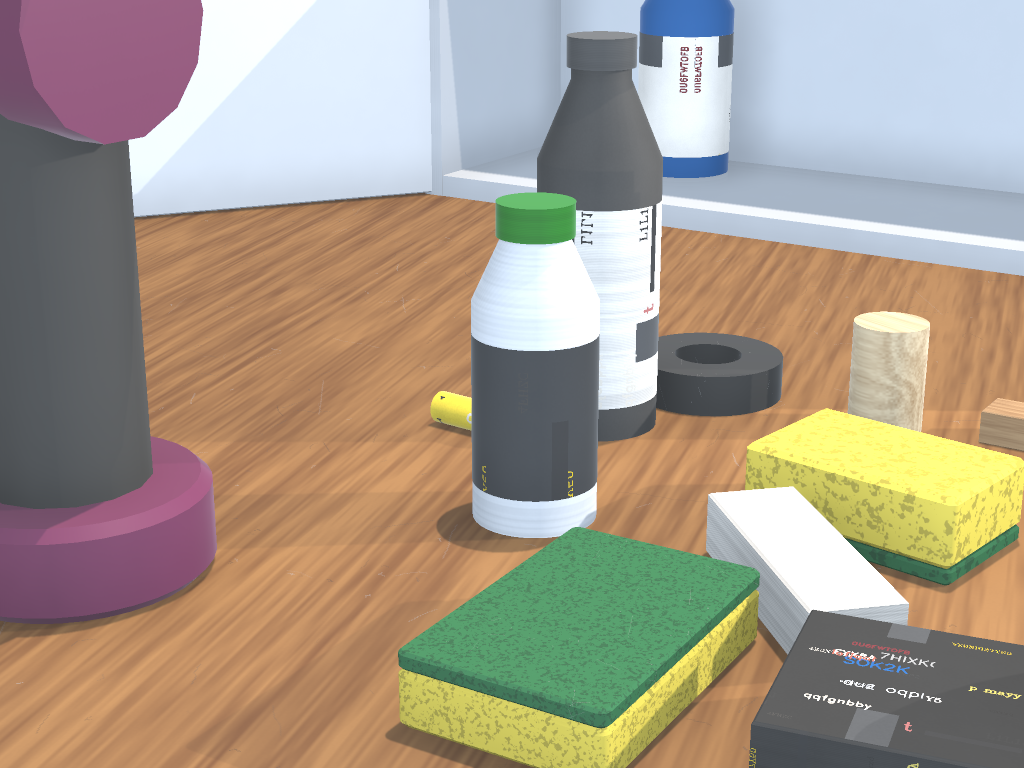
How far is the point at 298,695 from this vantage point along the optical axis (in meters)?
0.516

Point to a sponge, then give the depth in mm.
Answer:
(896, 491), 594 mm

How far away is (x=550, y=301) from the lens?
60.4cm

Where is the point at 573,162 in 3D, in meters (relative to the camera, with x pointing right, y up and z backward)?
(0.026, 0.093, -0.695)

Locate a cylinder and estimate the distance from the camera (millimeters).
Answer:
[889, 368], 722 millimeters

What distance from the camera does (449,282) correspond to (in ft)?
3.238

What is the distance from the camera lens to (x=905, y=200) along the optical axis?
113.3 centimetres

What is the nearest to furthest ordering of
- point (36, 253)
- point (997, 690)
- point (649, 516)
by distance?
point (997, 690), point (36, 253), point (649, 516)

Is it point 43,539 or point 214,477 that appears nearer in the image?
point 43,539

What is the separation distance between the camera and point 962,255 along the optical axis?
1.018 metres

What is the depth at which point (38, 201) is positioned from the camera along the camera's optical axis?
1.754 feet

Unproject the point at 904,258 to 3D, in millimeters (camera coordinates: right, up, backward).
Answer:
(246, 79, -1039)

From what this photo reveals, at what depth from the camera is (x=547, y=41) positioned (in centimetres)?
130.7

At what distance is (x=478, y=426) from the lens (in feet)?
2.066

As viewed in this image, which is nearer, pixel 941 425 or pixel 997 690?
pixel 997 690

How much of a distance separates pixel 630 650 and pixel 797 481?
157 millimetres

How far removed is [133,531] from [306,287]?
1.411 feet

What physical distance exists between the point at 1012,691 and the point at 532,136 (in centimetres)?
90.6

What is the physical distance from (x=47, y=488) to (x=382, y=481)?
0.523 ft
